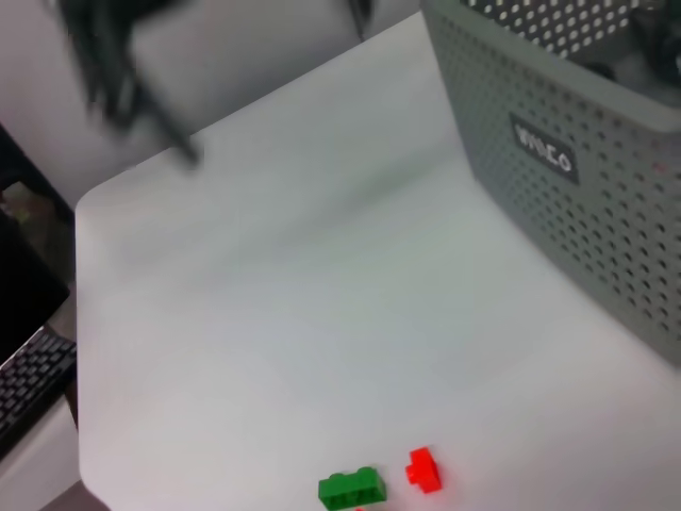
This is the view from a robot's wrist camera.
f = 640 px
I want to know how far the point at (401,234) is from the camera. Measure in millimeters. About 457 mm
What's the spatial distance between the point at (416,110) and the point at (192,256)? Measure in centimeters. About 23.1 cm
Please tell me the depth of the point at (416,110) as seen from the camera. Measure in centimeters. About 56.8 cm
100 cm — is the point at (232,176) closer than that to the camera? Yep
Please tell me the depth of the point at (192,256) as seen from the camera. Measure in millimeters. About 537 mm
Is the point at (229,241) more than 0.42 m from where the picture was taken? Yep
